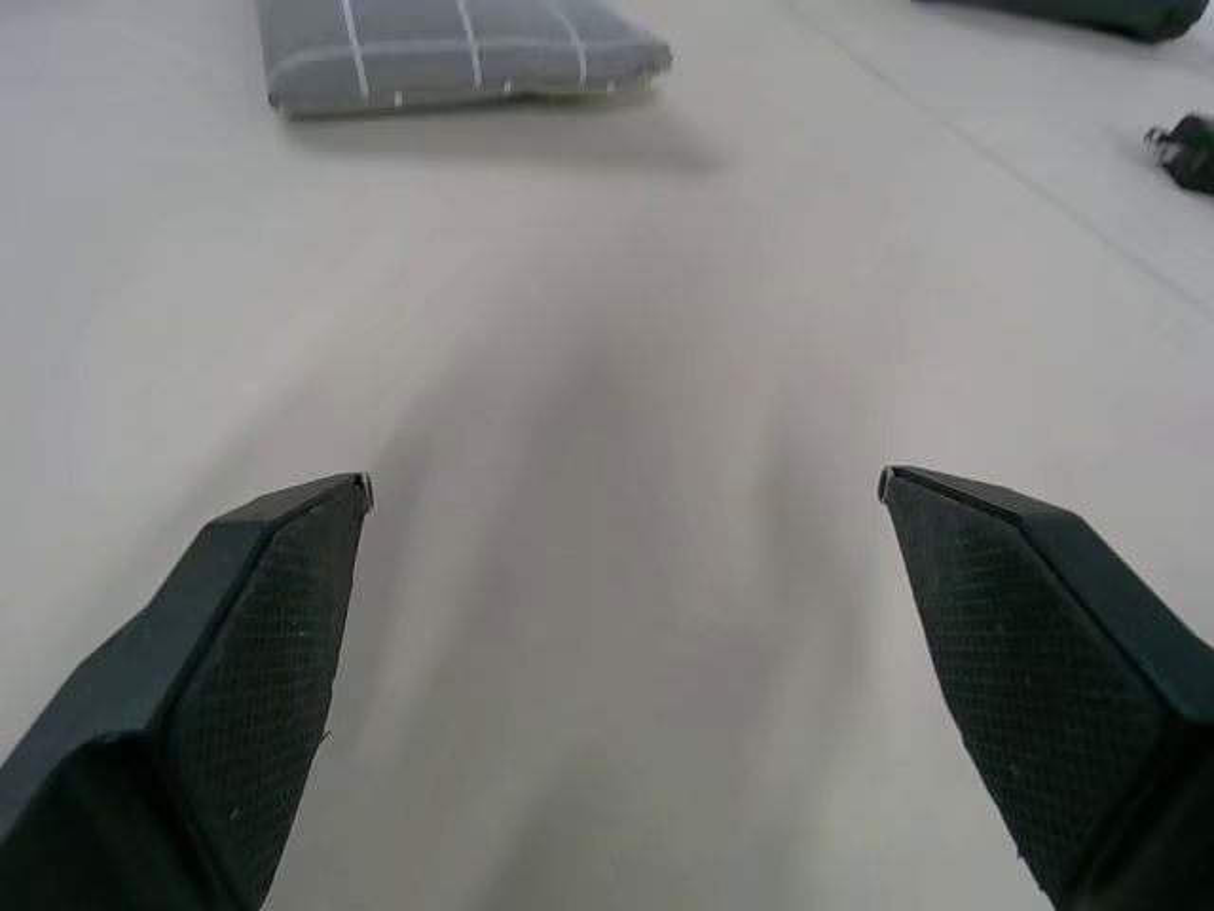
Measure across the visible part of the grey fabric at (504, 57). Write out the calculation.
Physical size ≈ 13.2 cm
Endpoints: (266, 57), (670, 57)
Size in pixels = 670 − 266 = 404 px
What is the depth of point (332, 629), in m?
0.090
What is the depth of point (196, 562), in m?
0.070
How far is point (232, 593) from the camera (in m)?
0.066
